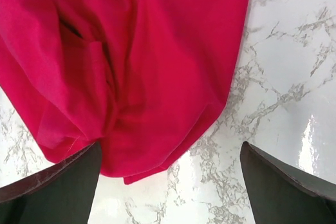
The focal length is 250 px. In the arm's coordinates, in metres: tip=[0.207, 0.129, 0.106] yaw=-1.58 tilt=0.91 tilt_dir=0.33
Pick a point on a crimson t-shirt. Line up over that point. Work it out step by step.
Crimson t-shirt: at (129, 56)
Where the gripper would land: (210, 134)
Offset right in the picture ≈ -0.077 m
Offset up in the picture ≈ 0.075 m
Picture right, in the arm's axes = (cos(yaw), sin(yaw)) = (cos(-1.58), sin(-1.58)) = (-0.009, -1.000)
Picture up, in the arm's axes = (-sin(yaw), cos(yaw)) = (1.000, -0.009)
Move = offset right × picture right + offset up × picture up = -0.077 × (-0.009, -1.000) + 0.075 × (1.000, -0.009) = (0.076, 0.076) m
New position = tip + move = (0.207, 0.129) + (0.076, 0.076) = (0.283, 0.205) m
Distance to move = √(0.076² + 0.076²) = 0.107 m
Lined up already (within 0.02 m)? 0.107 ≥ 0.02, so no
